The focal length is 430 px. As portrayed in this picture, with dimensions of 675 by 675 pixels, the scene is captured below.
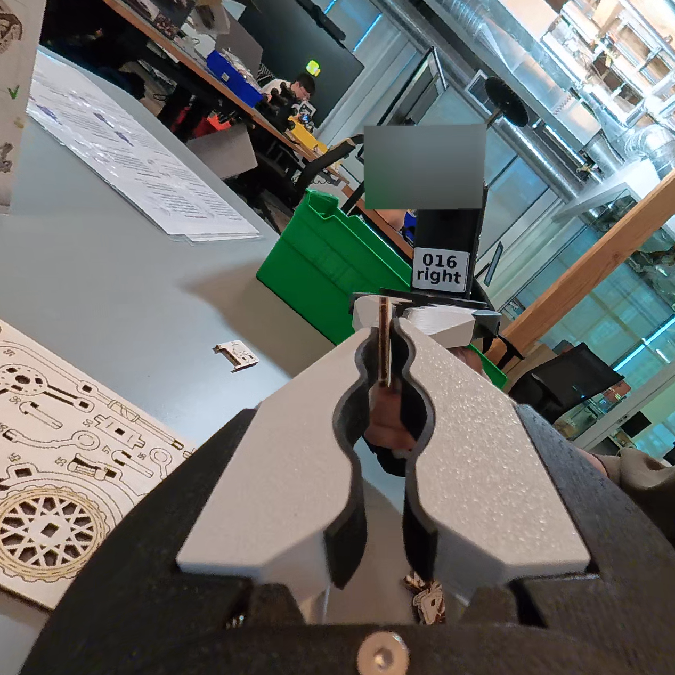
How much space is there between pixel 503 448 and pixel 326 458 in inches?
1.37

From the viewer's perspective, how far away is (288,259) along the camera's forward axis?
17.55 inches

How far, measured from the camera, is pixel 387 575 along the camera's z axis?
0.756 feet

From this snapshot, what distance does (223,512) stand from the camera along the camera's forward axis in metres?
0.073

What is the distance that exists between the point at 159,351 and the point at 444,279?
18.9cm

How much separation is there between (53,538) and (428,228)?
25.5cm

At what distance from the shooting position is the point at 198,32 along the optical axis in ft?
8.505

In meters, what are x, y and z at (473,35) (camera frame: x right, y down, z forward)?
(1.505, -3.202, 4.675)

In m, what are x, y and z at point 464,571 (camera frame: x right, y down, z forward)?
(0.021, 0.038, 0.064)

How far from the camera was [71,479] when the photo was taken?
16.1 cm

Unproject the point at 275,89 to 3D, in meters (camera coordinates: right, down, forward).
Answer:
(-0.419, -1.825, 3.422)

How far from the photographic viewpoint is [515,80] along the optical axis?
15.266ft

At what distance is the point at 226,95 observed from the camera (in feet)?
8.911

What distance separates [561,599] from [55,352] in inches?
8.56

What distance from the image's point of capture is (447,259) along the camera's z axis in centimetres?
29.7

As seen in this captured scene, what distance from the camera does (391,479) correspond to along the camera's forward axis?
0.321 metres
